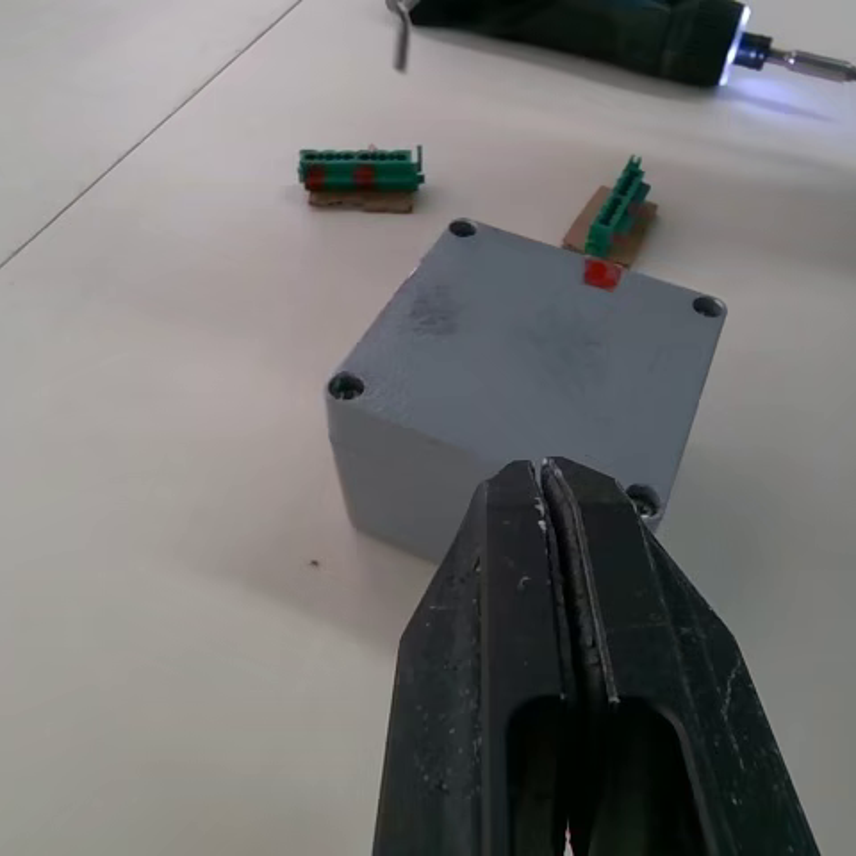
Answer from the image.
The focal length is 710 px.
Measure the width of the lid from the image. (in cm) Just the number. 6.7
